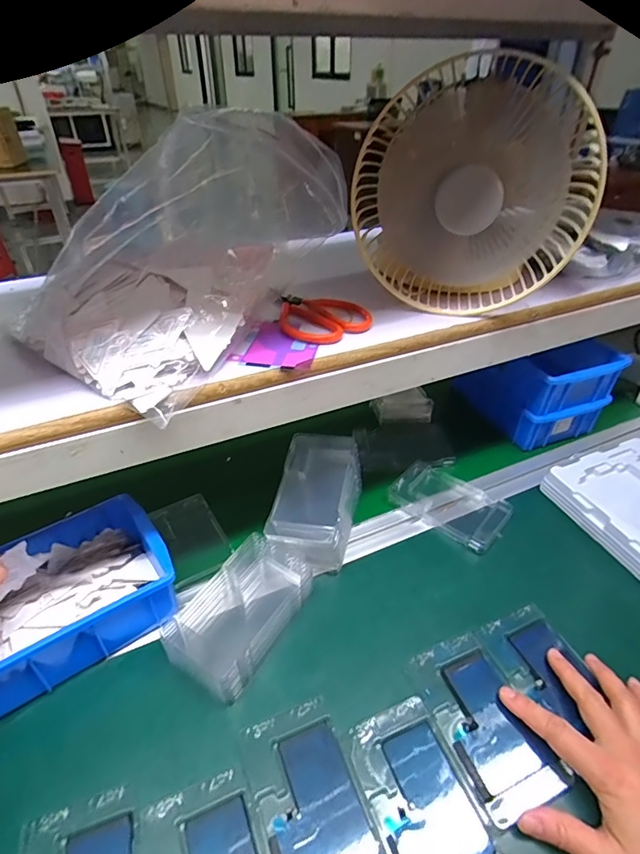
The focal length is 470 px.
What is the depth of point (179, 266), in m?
0.34
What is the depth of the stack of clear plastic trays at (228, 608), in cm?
43.5
